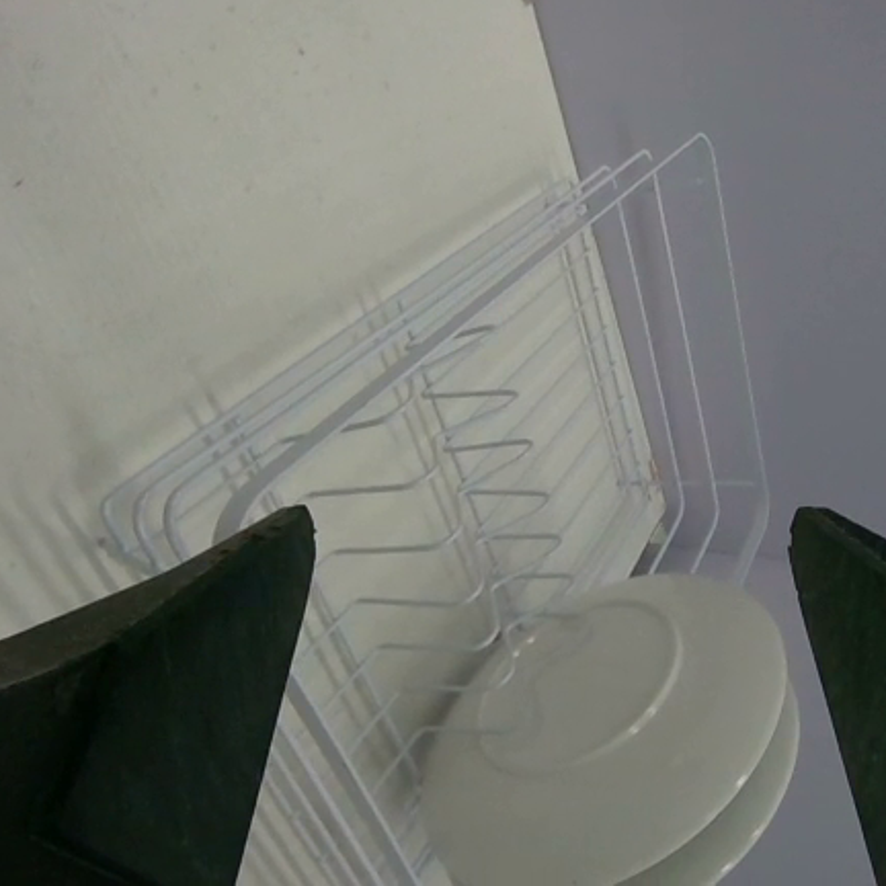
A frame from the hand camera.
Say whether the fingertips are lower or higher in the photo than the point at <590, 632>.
higher

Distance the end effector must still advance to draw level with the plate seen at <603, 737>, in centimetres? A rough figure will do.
4cm

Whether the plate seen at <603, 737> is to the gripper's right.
yes

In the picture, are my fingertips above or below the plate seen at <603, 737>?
above

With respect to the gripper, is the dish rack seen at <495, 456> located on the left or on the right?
left

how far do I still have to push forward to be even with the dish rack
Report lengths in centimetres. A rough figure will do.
23cm

